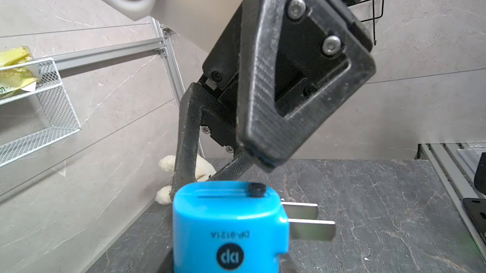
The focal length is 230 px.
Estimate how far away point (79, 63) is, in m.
0.548
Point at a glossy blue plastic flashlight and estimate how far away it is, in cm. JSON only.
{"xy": [230, 217], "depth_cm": 6.8}
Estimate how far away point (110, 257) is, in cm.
53.3
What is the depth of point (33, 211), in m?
0.463
